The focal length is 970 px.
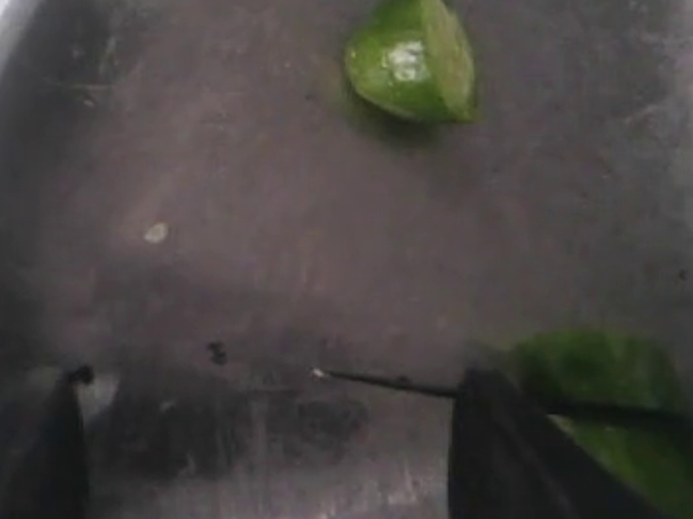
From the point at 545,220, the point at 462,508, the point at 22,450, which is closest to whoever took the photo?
the point at 22,450

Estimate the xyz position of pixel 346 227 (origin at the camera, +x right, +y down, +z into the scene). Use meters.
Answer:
(0.000, -0.005, 0.162)

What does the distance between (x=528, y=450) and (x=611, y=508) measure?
0.42 inches

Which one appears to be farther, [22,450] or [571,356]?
[571,356]

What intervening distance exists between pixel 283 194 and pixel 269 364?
0.028 meters

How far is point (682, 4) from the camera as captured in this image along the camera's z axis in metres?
0.180

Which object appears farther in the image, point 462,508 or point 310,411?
point 310,411

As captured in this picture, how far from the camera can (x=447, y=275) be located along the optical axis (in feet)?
0.546

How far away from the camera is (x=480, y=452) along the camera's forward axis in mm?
108

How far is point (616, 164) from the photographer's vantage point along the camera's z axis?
175mm

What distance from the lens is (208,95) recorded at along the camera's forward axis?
0.155 meters

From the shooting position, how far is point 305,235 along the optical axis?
6.31 inches

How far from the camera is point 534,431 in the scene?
0.102 metres

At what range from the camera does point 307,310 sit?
0.518 feet

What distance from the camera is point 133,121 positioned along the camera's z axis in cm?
15.0

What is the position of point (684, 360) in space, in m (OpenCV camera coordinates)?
(0.057, 0.017, 0.175)

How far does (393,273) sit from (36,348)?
59mm

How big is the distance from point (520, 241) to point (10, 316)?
85 millimetres

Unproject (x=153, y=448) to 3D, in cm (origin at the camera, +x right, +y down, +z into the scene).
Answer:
(-3.0, 2.9, 15.0)

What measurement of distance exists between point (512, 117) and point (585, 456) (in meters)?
0.085

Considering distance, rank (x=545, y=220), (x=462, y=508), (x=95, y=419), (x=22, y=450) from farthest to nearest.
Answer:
(x=545, y=220) → (x=95, y=419) → (x=462, y=508) → (x=22, y=450)
